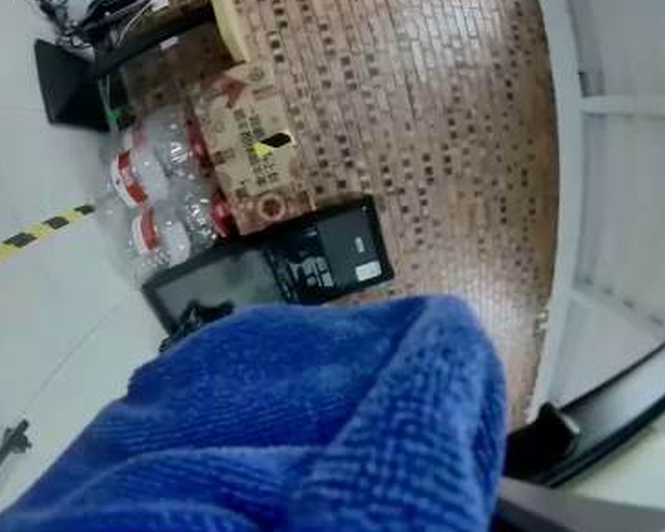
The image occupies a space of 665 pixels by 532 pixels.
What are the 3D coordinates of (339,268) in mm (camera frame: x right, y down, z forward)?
(27, 9, 1072)

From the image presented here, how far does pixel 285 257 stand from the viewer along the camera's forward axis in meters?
1.033

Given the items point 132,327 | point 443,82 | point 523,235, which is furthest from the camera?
point 523,235

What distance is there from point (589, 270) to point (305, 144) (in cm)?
226.4

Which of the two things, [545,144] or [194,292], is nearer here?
[194,292]

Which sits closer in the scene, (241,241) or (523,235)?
(241,241)

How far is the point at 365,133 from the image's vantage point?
134.3cm

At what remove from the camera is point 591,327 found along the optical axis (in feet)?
5.653

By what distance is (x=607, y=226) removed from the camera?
1478 mm

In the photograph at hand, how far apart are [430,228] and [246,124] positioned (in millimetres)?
1046

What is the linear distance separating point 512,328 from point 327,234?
169.0cm

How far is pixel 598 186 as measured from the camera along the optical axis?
149.4 cm

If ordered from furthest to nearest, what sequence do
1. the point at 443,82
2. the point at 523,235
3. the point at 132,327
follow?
the point at 523,235
the point at 443,82
the point at 132,327

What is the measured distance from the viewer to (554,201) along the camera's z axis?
1.521m

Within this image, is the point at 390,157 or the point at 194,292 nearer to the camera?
the point at 194,292

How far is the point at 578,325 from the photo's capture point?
1878mm

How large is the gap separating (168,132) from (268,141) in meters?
0.344

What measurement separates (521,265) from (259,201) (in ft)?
5.480

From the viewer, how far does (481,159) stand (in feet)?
4.640

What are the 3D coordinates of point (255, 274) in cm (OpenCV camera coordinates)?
(-28.3, 2.5, 103.6)

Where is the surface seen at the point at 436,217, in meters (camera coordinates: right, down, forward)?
(0.563, -0.283, 1.491)

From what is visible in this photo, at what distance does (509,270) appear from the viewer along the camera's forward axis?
164.3 centimetres

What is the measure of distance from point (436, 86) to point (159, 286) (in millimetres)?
1538
